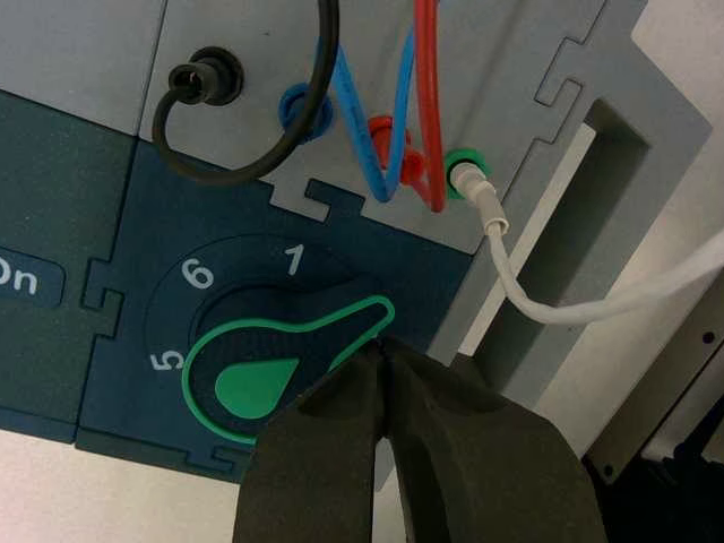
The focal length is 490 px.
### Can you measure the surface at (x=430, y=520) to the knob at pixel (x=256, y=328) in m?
0.06

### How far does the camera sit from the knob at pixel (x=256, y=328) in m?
0.13

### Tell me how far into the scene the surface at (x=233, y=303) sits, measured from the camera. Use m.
0.14

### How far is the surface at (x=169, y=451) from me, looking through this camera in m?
0.17

